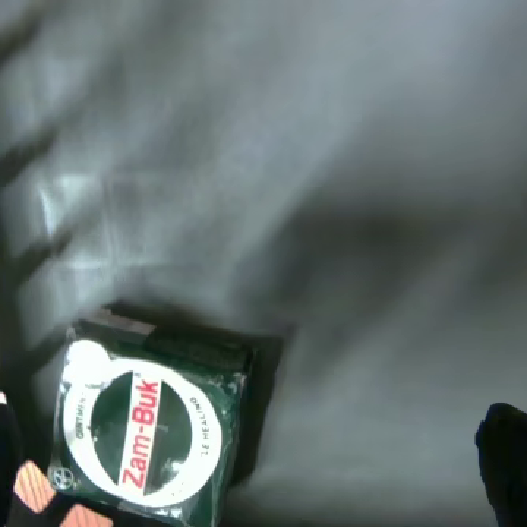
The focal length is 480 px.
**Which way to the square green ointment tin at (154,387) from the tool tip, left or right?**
That's left.

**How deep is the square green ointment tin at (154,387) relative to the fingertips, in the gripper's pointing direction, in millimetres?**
51 millimetres along the approach axis.

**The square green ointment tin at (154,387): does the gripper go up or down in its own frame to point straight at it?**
Shift down.

